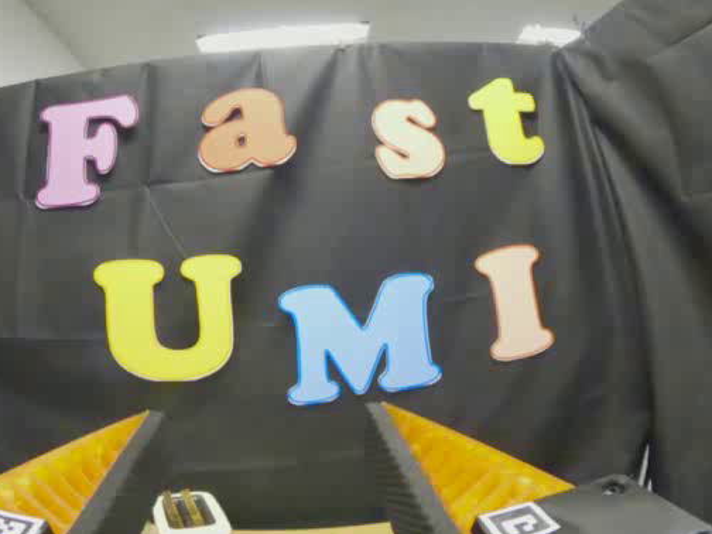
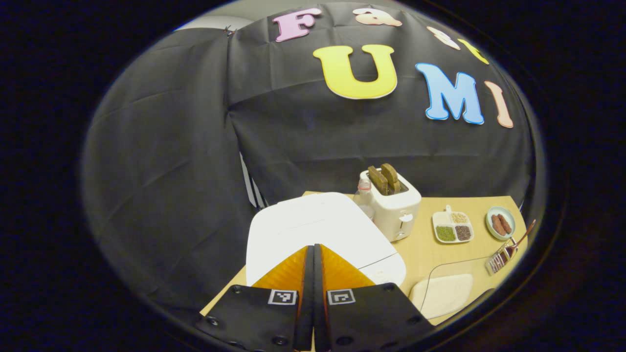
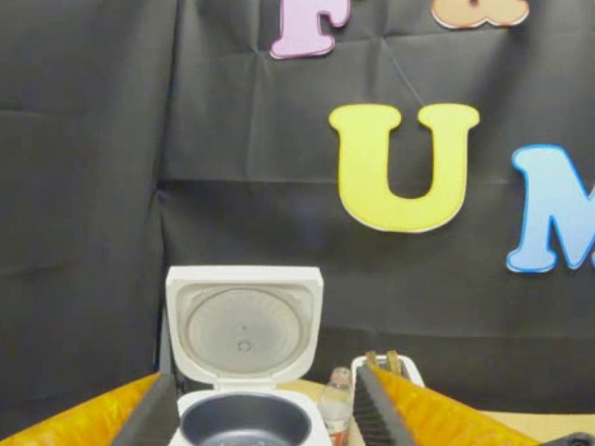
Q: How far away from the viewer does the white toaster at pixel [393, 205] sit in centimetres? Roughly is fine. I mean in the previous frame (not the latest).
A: 36
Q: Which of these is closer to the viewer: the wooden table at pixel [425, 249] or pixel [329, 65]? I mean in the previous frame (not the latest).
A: wooden table at pixel [425, 249]
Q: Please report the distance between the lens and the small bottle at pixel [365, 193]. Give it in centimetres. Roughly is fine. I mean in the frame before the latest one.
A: 41
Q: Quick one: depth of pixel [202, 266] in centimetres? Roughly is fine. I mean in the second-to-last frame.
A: 55
